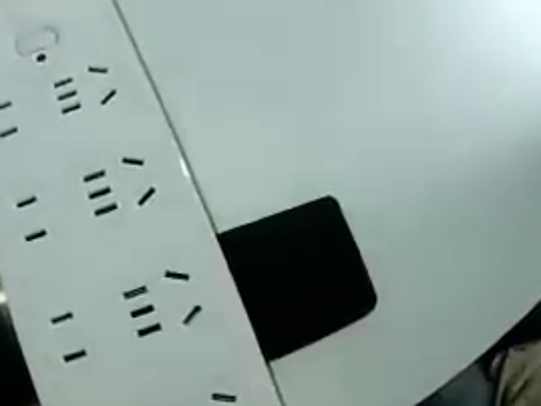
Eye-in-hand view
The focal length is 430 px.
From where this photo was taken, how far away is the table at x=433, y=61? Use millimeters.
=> Approximately 237 mm
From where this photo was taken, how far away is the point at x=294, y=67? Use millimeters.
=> Approximately 194 mm
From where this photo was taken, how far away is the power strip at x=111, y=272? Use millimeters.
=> Approximately 125 mm
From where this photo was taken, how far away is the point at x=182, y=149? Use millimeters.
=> Approximately 160 mm
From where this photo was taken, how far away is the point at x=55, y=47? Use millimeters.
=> Approximately 145 mm
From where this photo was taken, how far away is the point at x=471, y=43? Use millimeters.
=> Approximately 266 mm
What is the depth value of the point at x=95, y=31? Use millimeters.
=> Approximately 153 mm
